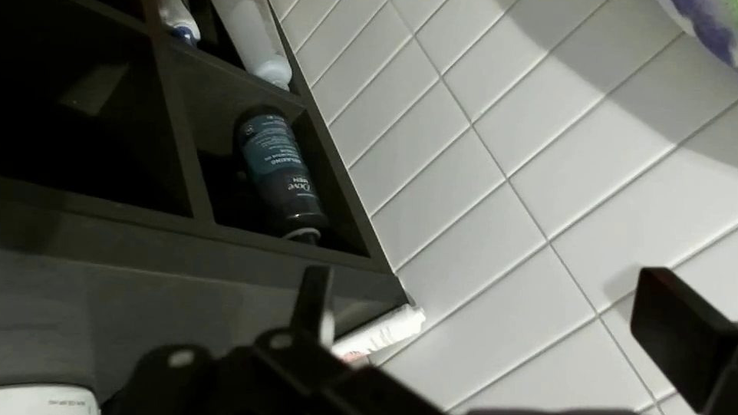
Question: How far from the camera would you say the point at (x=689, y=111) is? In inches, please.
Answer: 17.3 inches.

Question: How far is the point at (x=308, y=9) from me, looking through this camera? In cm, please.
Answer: 79.9 centimeters.

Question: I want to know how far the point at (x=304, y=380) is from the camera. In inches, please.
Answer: 4.0 inches.

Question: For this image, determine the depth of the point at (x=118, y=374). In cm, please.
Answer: 44.1 centimeters.

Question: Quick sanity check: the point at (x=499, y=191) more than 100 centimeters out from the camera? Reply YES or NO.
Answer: NO.

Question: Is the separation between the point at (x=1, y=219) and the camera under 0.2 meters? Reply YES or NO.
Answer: NO.

